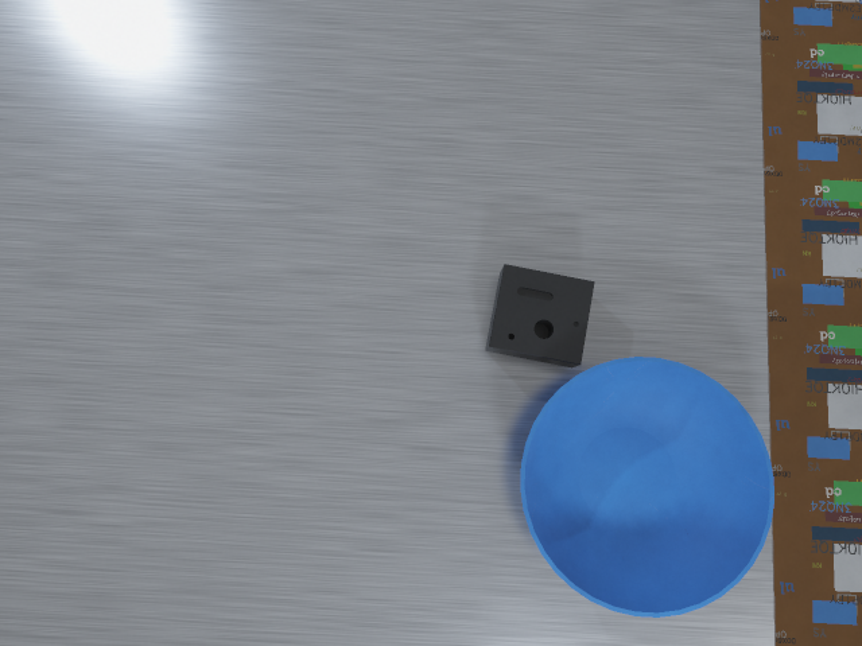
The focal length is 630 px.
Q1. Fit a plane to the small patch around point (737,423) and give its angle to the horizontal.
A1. 63 degrees.

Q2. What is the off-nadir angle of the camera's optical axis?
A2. 8 degrees.

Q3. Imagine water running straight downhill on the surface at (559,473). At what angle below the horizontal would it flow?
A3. 33 degrees.

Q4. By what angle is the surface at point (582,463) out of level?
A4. 2 degrees.

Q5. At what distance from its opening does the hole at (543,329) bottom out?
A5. 0.8 inches.

